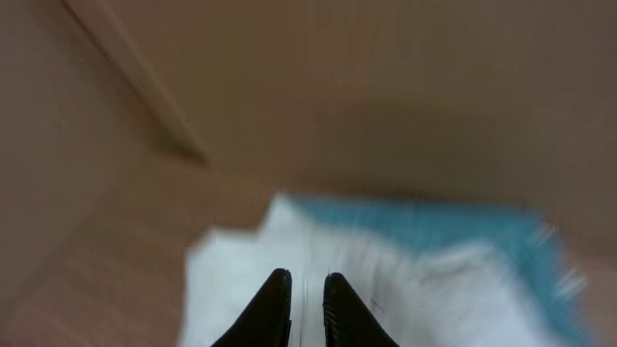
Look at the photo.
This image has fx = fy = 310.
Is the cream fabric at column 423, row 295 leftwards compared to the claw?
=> No
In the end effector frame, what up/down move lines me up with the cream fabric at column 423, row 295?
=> Down by 11.2 cm
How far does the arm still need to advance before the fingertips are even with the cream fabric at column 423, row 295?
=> 9.9 cm
